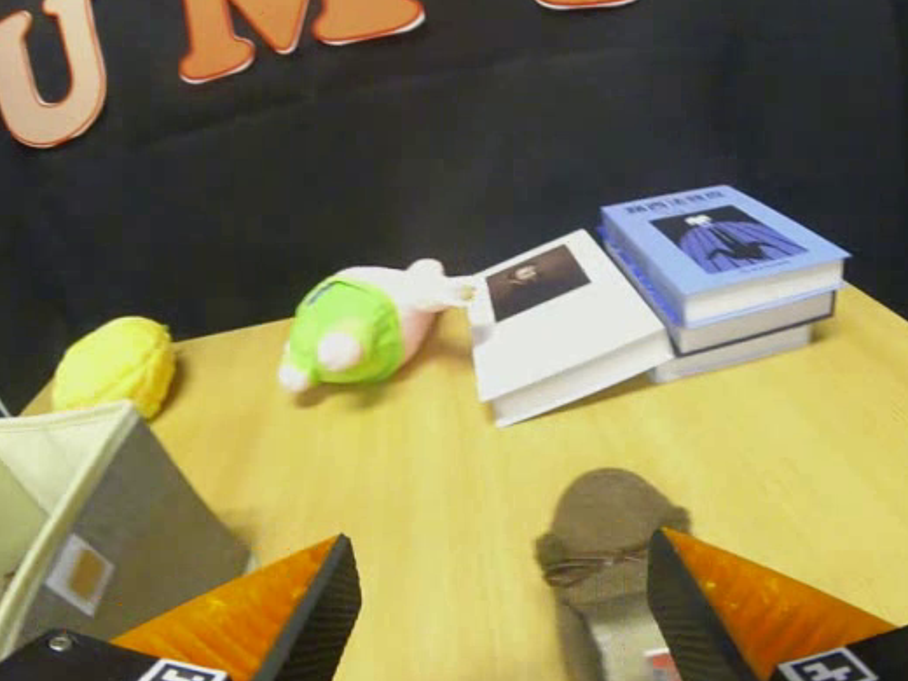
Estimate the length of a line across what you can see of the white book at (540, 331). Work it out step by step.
Physical size: about 16.3 cm
Edges: (474, 360), (634, 291)
Size in pixels = sqrt((634 - 474)^2 + (360 - 291)^2) = 174 px
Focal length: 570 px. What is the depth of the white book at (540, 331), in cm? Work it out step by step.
Depth = focal length * physical size / size in pixels = 570 * 16.3 / 174 = 53.4 cm
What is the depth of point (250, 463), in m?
0.480
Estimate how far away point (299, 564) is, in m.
0.123
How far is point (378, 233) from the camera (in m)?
0.831
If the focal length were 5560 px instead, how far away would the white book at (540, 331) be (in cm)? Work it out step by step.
Depth = focal length * physical size / size in pixels = 5560 * 16.3 / 174 = 520.9 cm
